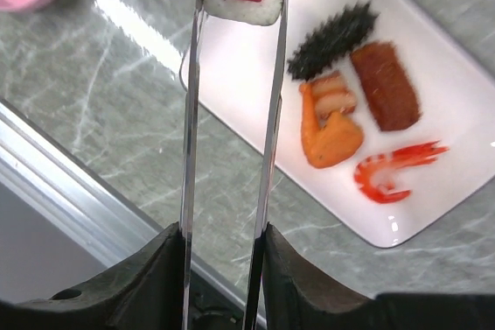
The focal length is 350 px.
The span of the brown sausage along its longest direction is 7.2 cm.
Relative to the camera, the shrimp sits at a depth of 28.9 cm.
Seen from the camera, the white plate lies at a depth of 27.3 cm.
